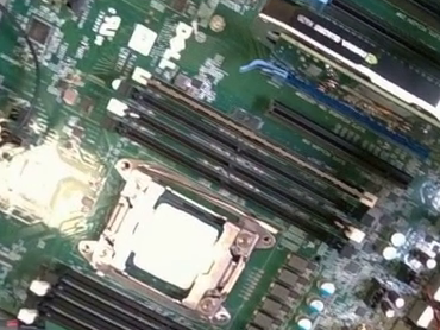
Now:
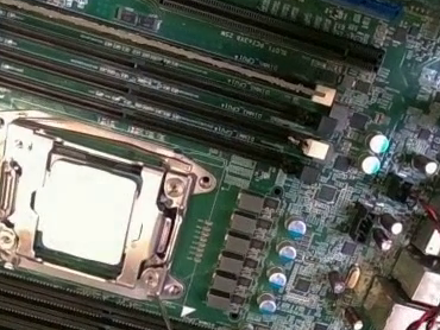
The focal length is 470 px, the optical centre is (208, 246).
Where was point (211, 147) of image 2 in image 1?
[276, 216]
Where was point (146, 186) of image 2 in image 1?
[224, 235]
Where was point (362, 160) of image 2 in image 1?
[383, 248]
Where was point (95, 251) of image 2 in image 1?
[172, 276]
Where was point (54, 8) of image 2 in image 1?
[190, 98]
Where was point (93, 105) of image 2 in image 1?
[199, 168]
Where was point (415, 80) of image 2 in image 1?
[429, 200]
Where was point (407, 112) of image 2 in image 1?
[420, 221]
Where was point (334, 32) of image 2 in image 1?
[381, 157]
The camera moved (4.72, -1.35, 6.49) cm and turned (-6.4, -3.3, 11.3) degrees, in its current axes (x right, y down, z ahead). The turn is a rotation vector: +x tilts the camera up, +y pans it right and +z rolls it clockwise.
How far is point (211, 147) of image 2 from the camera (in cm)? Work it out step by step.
Match in image 1: (276, 216)
Lens distortion: small
Corrected for the turn = (276, 216) rotated by (6.4, 3.3, -11.3) degrees = (292, 147)
Shift in x = 292 - 211 = 81 px
Pixels from centre = 292 - 208 = 84 px
Depth = (focal length * move right - pixels from centre * move ahead) / shift = (470 * 4.72 - 84 * 6.49) / 81 = (2218.4 - 545.16) / 81 = 1673.24 / 81 = 20.7 cm
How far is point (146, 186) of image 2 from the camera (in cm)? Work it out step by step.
Match in image 1: (224, 235)
Lens distortion: small
Corrected for the turn = (224, 235) rotated by (6.4, 3.3, -11.3) degrees = (244, 177)
Shift in x = 244 - 146 = 98 px
Pixels from centre = 244 - 208 = 36 px
Depth = (focal length * move right - pixels from centre * move ahead) / shift = (470 * 4.72 - 36 * 6.49) / 98 = (2218.4 - 233.64) / 98 = 1984.76 / 98 = 20.3 cm
